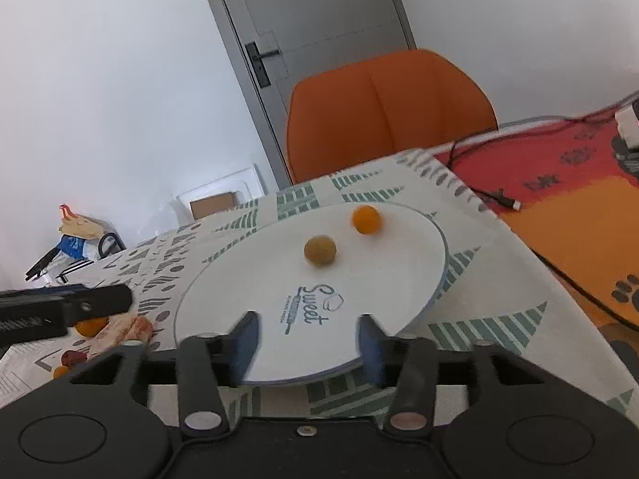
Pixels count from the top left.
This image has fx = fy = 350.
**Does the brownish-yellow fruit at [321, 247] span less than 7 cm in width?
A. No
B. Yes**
B

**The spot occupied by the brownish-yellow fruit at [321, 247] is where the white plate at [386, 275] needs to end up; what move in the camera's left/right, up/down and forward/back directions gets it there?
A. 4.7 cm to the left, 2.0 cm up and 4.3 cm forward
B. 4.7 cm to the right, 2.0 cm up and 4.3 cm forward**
A

